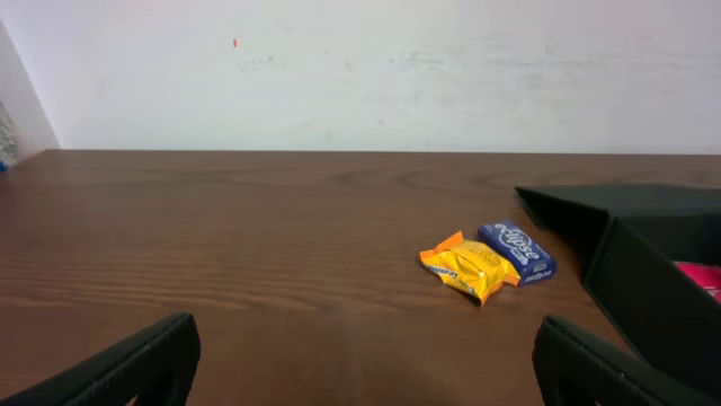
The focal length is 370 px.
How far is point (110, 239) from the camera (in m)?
0.404
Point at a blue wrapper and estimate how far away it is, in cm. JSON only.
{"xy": [504, 237], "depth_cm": 36.8}
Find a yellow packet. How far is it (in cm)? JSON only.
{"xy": [466, 264], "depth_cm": 33.2}
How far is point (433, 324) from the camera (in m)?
0.306
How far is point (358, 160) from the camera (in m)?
0.581
